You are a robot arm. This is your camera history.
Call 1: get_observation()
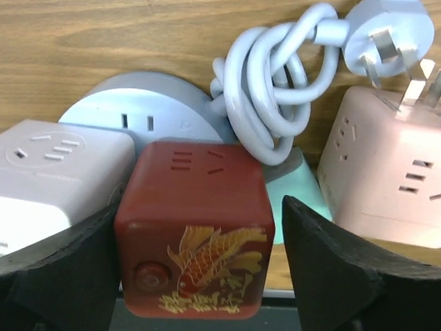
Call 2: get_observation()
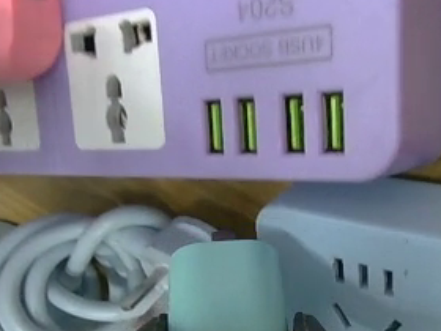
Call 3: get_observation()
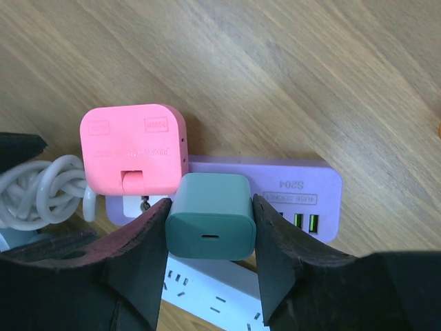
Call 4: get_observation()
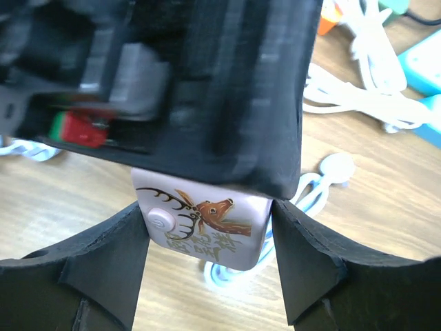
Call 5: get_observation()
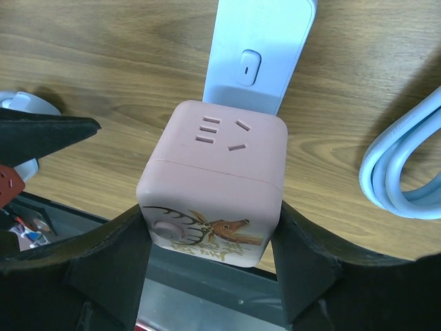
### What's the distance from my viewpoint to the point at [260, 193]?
10.1 centimeters

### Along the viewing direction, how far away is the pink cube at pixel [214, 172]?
10.5 centimeters

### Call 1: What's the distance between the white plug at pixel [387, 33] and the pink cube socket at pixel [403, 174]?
5.9 centimeters

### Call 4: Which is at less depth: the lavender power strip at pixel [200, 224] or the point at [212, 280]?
the lavender power strip at pixel [200, 224]

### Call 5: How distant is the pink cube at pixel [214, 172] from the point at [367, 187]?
11.8 centimeters

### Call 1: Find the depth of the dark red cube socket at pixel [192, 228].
10.9 centimeters

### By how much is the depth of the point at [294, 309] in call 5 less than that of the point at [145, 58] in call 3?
10.0 centimeters

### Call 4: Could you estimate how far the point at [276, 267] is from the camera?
32.2 centimeters

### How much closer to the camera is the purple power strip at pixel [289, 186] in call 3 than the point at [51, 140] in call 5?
2.8 centimeters

